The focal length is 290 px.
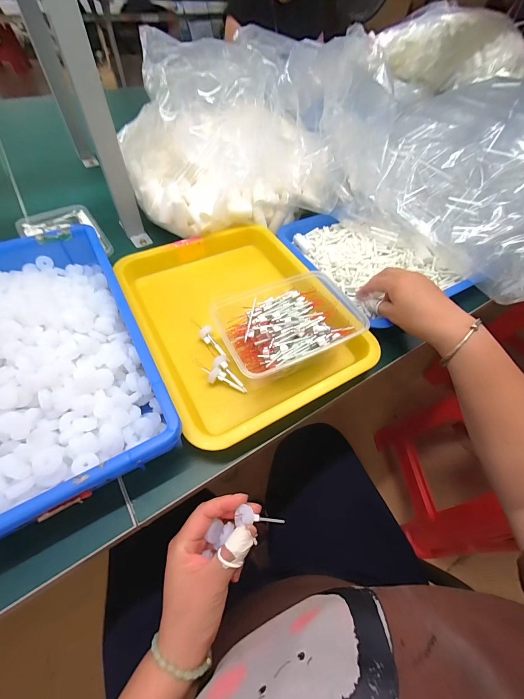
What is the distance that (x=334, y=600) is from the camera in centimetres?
27.0

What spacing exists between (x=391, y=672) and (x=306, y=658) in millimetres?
60

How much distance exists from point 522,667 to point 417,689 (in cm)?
6.6

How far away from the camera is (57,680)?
689mm

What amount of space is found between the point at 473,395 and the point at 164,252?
0.46 meters

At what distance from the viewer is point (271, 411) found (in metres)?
0.32

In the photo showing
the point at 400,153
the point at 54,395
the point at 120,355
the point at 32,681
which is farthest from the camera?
the point at 32,681

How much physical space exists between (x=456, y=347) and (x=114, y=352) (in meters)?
0.38

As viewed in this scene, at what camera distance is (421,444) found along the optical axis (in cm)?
104.4

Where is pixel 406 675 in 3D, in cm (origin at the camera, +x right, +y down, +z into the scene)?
(10.0, 22.7, 20.4)

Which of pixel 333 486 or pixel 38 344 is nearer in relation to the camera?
pixel 38 344

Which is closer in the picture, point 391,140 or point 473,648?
point 473,648

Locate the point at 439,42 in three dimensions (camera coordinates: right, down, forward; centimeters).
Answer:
(51.0, -88.3, 84.2)

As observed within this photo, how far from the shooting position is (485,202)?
437mm

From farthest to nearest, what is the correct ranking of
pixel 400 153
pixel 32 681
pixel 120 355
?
1. pixel 32 681
2. pixel 400 153
3. pixel 120 355

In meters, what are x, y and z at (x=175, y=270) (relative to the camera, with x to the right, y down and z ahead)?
(-0.137, -0.126, 0.465)

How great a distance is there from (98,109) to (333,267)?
387mm

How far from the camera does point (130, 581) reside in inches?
17.77

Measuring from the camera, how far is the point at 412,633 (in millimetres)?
225

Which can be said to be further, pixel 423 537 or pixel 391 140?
pixel 423 537

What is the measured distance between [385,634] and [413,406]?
93.2 cm

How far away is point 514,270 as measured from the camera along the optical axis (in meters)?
0.42

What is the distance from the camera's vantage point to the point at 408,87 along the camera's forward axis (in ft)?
3.08
